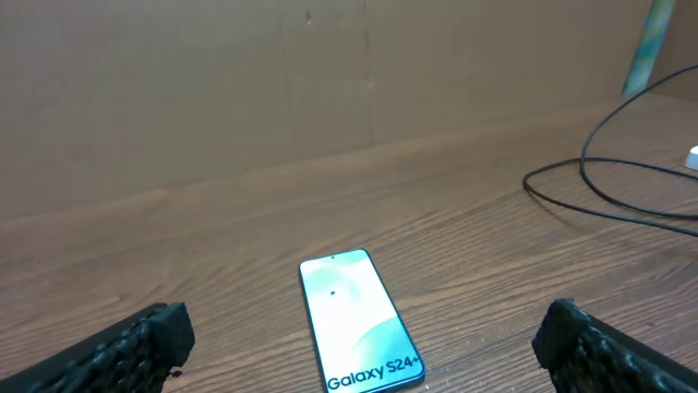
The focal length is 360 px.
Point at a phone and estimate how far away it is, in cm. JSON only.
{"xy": [369, 359], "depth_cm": 26.9}
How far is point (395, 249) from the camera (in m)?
0.40
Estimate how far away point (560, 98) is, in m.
0.80
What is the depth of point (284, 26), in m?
0.54
